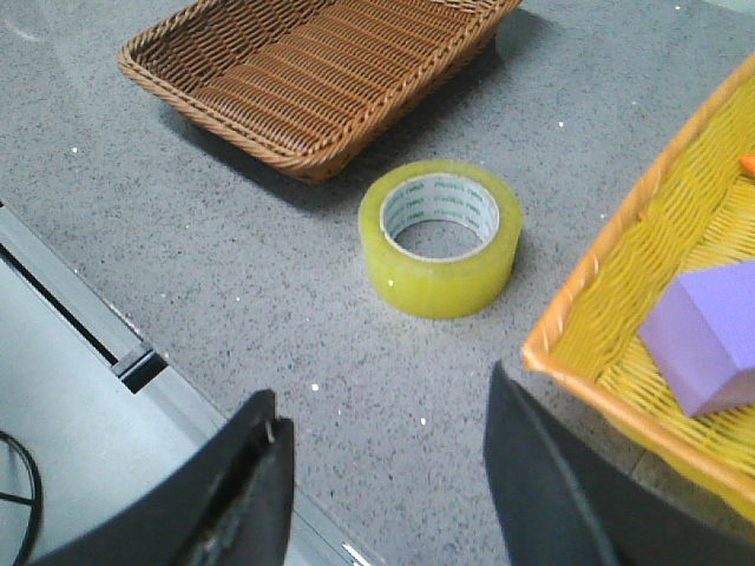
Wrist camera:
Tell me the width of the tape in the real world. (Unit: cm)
My estimate is 10.3 cm.
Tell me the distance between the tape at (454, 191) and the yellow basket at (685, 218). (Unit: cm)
Looks like 16.1 cm.
